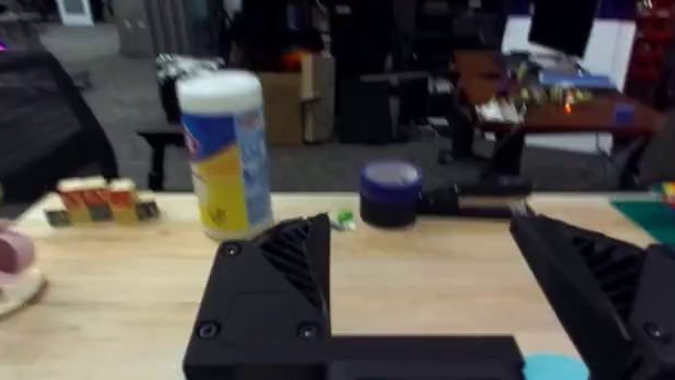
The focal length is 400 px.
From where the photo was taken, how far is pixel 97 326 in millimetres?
440

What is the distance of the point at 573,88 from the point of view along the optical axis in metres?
1.663

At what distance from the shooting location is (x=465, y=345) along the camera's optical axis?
11.6cm

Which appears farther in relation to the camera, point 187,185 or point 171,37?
point 171,37

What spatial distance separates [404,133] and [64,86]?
2.746 metres

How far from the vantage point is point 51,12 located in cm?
536.8

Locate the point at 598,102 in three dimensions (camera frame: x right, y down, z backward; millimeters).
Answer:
(1029, -347, -1610)

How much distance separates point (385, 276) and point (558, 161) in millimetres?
2944

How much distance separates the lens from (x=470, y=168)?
2.916 m

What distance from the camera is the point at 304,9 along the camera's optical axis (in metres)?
3.652

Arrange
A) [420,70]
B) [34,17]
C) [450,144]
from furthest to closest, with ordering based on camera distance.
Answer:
[34,17] → [420,70] → [450,144]

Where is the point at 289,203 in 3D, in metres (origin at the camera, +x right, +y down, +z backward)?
(-0.081, 0.024, -0.687)

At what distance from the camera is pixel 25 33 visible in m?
4.486

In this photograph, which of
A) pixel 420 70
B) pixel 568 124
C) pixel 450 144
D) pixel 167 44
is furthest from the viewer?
pixel 167 44

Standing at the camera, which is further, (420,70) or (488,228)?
(420,70)

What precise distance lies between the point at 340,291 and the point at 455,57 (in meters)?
2.377

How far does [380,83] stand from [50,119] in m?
2.372

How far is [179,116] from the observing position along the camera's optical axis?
3066 millimetres

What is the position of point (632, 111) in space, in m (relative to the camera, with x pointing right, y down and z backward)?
(1.034, -0.277, -1.432)

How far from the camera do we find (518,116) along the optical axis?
1.445 m

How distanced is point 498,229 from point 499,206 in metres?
0.045

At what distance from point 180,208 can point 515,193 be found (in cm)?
54.2

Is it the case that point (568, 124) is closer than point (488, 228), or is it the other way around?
point (488, 228)
